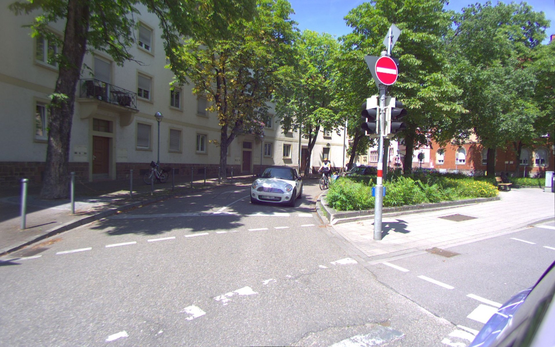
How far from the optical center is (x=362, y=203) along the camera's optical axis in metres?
8.78

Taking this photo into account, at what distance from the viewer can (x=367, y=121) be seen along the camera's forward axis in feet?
19.6

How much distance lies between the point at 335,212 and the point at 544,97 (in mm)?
25351

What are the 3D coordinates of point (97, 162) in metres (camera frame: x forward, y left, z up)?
(15.42, 9.49, 0.42)

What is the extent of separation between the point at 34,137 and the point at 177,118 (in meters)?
10.3

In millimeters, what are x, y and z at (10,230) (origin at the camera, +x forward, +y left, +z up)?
(5583, 5124, -1137)

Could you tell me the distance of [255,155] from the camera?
98.3 feet

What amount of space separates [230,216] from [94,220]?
11.2 ft

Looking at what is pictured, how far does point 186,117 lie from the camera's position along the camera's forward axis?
22262 millimetres

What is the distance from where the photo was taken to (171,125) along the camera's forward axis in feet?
68.2

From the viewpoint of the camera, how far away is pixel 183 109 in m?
21.9

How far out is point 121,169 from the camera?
16.7 metres

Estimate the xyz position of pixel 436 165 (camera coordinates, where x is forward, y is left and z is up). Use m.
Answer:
(50.25, -28.49, 0.83)

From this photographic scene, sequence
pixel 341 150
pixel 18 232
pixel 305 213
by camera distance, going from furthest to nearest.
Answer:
pixel 341 150, pixel 305 213, pixel 18 232

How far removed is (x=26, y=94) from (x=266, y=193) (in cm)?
1030

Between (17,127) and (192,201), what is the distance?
24.4ft

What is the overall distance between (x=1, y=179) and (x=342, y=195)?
476 inches

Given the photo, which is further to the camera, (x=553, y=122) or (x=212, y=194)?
(x=553, y=122)

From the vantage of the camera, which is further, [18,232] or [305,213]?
[305,213]

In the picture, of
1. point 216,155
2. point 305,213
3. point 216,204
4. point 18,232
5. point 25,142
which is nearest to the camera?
point 18,232

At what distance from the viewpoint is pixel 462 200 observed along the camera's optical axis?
11.2m

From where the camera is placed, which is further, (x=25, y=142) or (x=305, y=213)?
(x=25, y=142)

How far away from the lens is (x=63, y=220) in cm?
659
